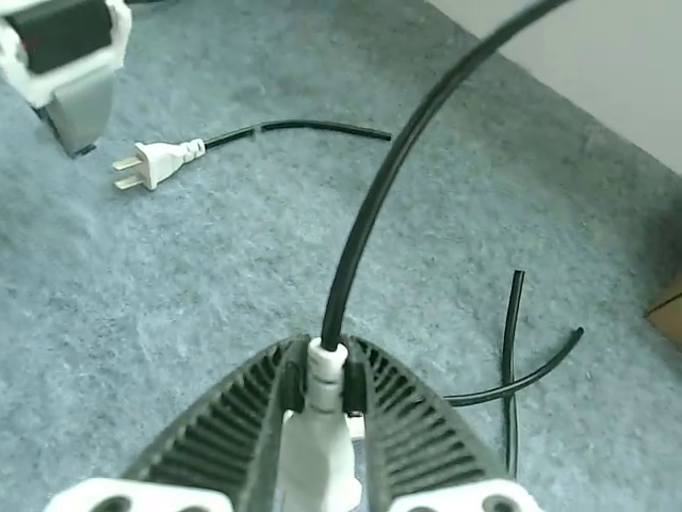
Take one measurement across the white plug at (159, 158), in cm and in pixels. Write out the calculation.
Actual size ≈ 2.0 cm
Edges: (158, 143), (161, 181)
Size in pixels = sqrt((161 - 158)^2 + (181 - 143)^2) = 38 px
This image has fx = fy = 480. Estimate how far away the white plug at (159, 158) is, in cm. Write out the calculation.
Depth = focal length * actual size / size in pixels = 480 * 2.0 / 38 = 25.3 cm
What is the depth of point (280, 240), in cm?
26.5
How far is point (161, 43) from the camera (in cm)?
32.5
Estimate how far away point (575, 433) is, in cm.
24.6
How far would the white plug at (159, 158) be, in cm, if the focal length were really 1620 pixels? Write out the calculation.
Depth = focal length * actual size / size in pixels = 1620 * 2.0 / 38 = 85.3 cm
